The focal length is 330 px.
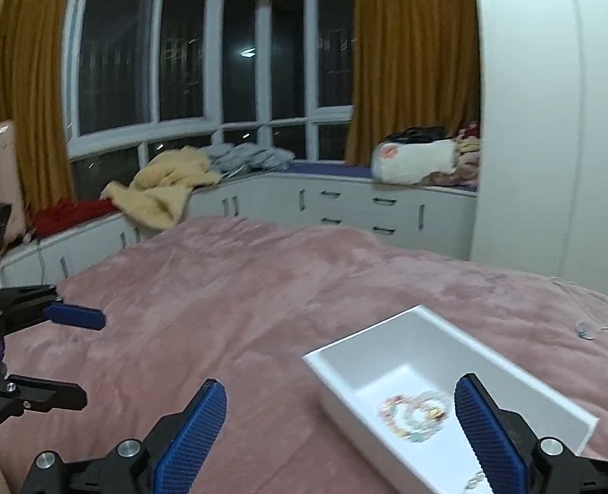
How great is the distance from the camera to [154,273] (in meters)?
0.83

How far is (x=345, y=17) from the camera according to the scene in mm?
2173

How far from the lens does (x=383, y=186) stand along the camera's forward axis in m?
1.74

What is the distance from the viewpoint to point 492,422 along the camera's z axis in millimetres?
70

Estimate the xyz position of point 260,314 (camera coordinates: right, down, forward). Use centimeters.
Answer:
(-7.6, 11.6, 55.6)

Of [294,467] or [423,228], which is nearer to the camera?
[294,467]

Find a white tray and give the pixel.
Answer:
(353, 378)

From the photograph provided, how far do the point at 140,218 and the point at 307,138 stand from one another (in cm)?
161.7

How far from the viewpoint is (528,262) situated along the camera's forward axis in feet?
3.54

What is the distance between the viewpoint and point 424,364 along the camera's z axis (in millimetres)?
418

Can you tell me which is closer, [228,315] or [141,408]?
[141,408]

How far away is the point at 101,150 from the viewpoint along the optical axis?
1796 millimetres

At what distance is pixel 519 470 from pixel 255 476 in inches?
13.03

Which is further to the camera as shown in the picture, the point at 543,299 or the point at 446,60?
the point at 446,60

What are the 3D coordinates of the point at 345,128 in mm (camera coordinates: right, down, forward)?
(304, -948, 2459)

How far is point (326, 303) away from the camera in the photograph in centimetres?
59.8

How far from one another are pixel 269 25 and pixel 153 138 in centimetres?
155.3

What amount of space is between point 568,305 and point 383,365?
45.6 cm
